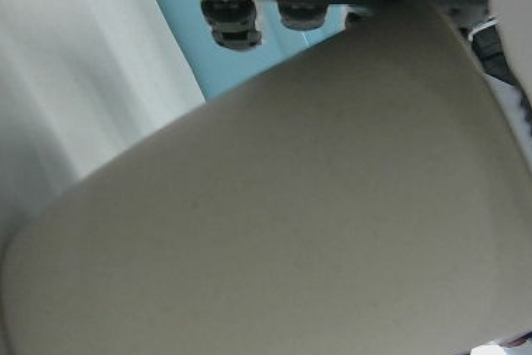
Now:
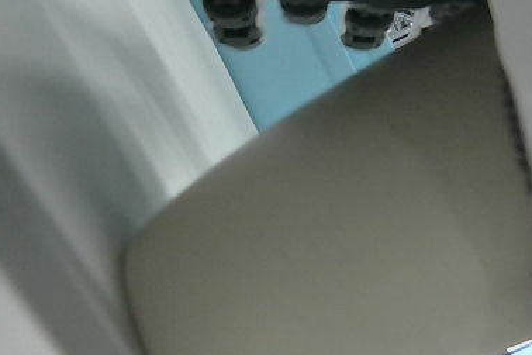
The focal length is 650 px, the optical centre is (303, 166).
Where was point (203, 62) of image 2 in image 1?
[175, 94]
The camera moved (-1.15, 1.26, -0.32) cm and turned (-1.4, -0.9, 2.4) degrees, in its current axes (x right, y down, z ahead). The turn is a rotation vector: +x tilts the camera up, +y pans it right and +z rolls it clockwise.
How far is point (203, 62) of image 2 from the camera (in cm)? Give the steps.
Same point in image 1: (175, 94)
Lens distortion: small
Corrected for the turn = (175, 94) rotated by (1.4, 0.9, -2.4) degrees = (182, 83)
Disparity in x = 182 − 203 = -21 px
Pixels from centre = 182 − 303 = -121 px
Depth = (focal length × move right − pixels from centre × move ahead) / disparity = (650 × (-1.15) − (-121) × (-0.32)) / (-21) = (-747.5 − 38.72) / (-21) = -786.22 / (-21) = 37.4 cm
